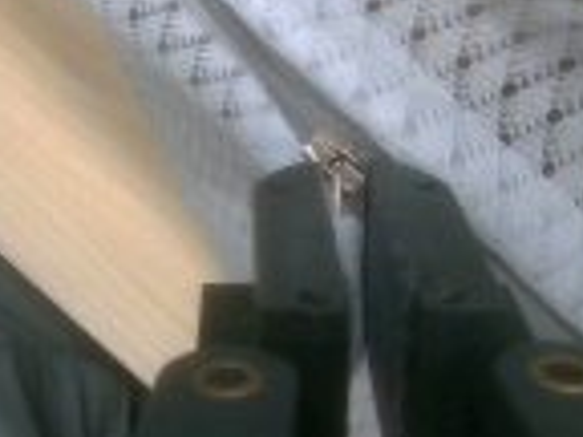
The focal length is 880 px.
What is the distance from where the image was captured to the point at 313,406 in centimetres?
8.0

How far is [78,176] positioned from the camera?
0.227 m

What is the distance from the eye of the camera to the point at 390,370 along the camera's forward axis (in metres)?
0.084

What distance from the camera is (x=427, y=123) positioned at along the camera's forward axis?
4.56 inches

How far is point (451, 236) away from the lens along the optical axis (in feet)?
0.285

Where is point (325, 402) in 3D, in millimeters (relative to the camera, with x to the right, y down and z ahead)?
(3, 16, 80)

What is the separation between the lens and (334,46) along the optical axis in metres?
0.108

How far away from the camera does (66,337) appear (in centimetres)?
31.7

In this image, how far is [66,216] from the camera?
22.7 centimetres

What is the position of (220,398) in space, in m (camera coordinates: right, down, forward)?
(-0.006, 0.014, 0.069)

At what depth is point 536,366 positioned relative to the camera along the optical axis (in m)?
0.072
